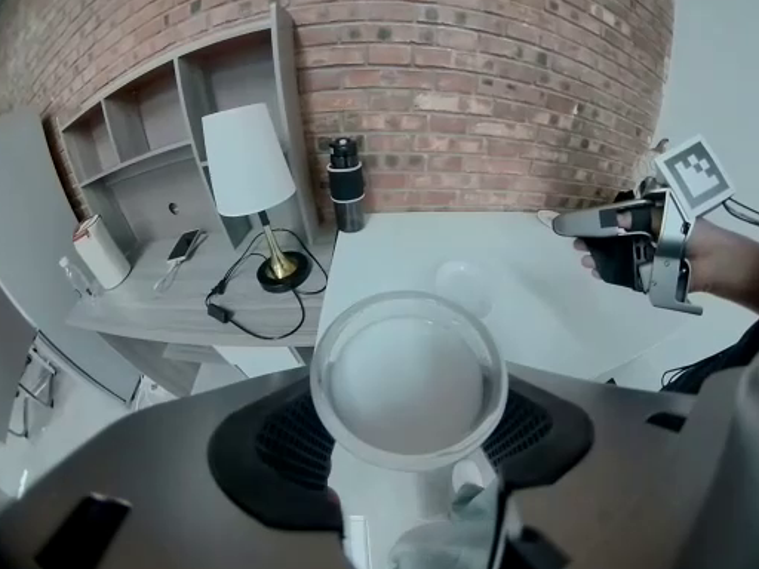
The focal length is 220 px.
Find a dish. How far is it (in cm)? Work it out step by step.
Position in the image: (463, 279)
Opposite edges: (439, 266), (490, 298)
Span in pixels = sqrt((490 - 439)^2 + (298 - 266)^2) = 60 px
Actual span: about 13.3 cm
Depth = focal length * actual span / span in pixels = 220 * 13.3 / 60 = 48.8 cm
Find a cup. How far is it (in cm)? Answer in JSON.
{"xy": [409, 378], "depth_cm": 8.6}
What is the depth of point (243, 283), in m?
0.48
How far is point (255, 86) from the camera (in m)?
0.44
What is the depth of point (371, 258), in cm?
54.7
